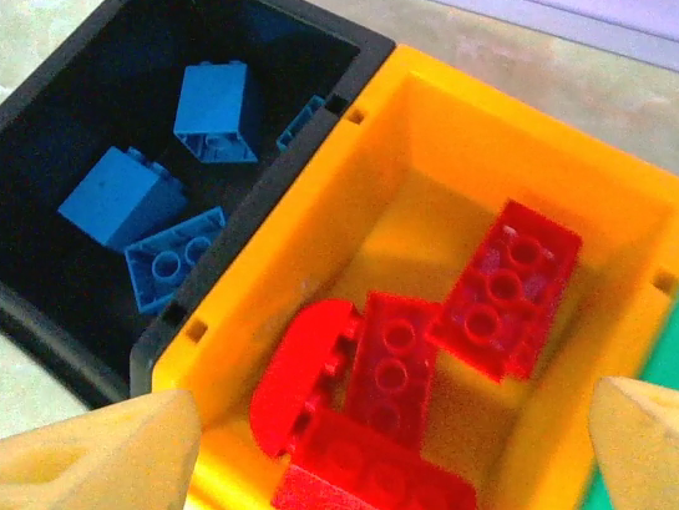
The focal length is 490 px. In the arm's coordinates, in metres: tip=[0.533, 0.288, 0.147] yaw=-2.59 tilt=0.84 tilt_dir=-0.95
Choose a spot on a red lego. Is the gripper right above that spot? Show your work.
Red lego: pixel (497, 316)
Where the gripper would land: (413, 414)
Error right in the image ≈ 0.033 m
Error up in the image ≈ 0.033 m
Image right, in the arm's axes = (cos(yaw), sin(yaw)) = (cos(-2.59), sin(-2.59)) = (-0.852, -0.524)
Image up, in the arm's axes = (-sin(yaw), cos(yaw)) = (0.524, -0.852)
Move = error right · image right + error up · image up = 0.033 · (-0.852, -0.524) + 0.033 · (0.524, -0.852) = (-0.011, -0.045) m
Target = tip + move = (0.533, 0.288) + (-0.011, -0.045) = (0.522, 0.243) m
Distance to move = √((-0.011)² + (-0.045)²) = 0.046 m
Lined up (within 0.02 m)? 0.046 ≥ 0.02, so no
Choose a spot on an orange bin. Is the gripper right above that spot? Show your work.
Orange bin: pixel (389, 210)
Where the gripper would land: (413, 414)
Error right in the image ≈ -0.008 m
Error up in the image ≈ 0.093 m
Image right, in the arm's axes = (cos(yaw), sin(yaw)) = (cos(-2.59), sin(-2.59)) = (-0.852, -0.524)
Image up, in the arm's axes = (-sin(yaw), cos(yaw)) = (0.524, -0.852)
Move = error right · image right + error up · image up = -0.008 · (-0.852, -0.524) + 0.093 · (0.524, -0.852) = (0.056, -0.075) m
Target = tip + move = (0.533, 0.288) + (0.056, -0.075) = (0.589, 0.213) m
Distance to move = √(0.056² + (-0.075)²) = 0.094 m
Lined up (within 0.02 m)? 0.094 ≥ 0.02, so no
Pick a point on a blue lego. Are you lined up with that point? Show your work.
Blue lego: pixel (126, 197)
Where the gripper would land: (413, 414)
Error right in the image ≈ -0.125 m
Error up in the image ≈ 0.092 m
Image right, in the arm's axes = (cos(yaw), sin(yaw)) = (cos(-2.59), sin(-2.59)) = (-0.852, -0.524)
Image up, in the arm's axes = (-sin(yaw), cos(yaw)) = (0.524, -0.852)
Move = error right · image right + error up · image up = -0.125 · (-0.852, -0.524) + 0.092 · (0.524, -0.852) = (0.155, -0.013) m
Target = tip + move = (0.533, 0.288) + (0.155, -0.013) = (0.688, 0.275) m
Distance to move = √(0.155² + (-0.013)²) = 0.156 m
Lined up (within 0.02 m)? 0.156 ≥ 0.02, so no
